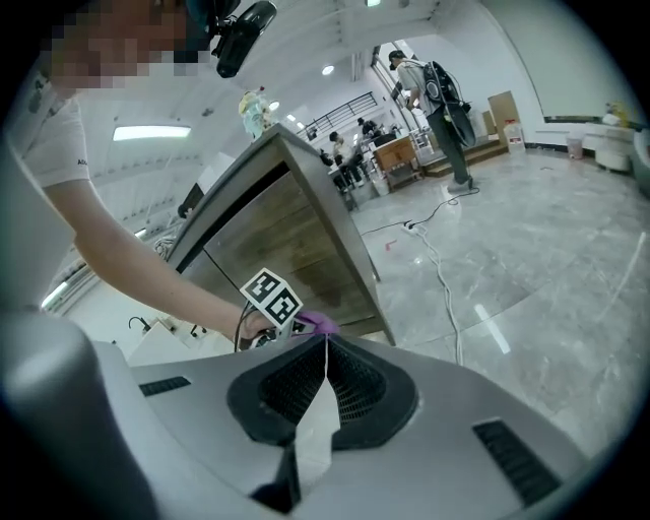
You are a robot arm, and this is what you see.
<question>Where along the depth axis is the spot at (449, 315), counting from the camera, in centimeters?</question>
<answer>49.3 cm</answer>
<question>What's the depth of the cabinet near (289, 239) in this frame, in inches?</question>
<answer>13.9 in</answer>
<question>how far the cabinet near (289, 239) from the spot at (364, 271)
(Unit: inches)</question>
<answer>9.3 in</answer>
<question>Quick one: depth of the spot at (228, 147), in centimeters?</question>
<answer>268.8 cm</answer>
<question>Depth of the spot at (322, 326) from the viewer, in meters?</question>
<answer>0.366 m</answer>
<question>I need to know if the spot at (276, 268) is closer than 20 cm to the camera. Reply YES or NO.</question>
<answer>NO</answer>
